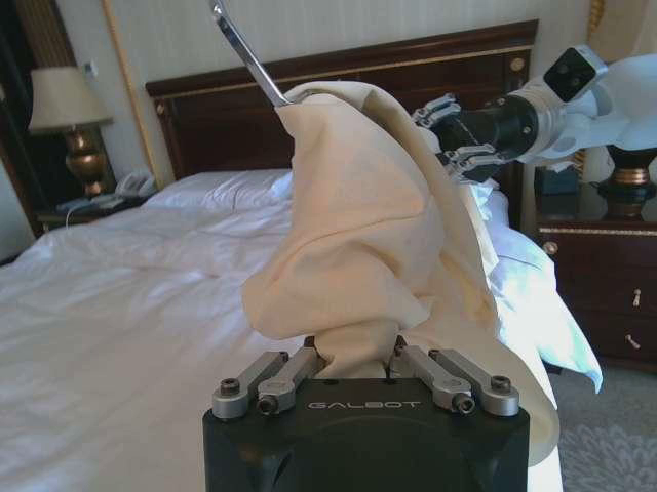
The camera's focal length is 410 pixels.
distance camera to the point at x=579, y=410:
1.3 m.
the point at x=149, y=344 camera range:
0.9 m.
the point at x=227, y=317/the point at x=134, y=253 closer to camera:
The point at x=227, y=317.
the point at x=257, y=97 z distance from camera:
2.0 m.
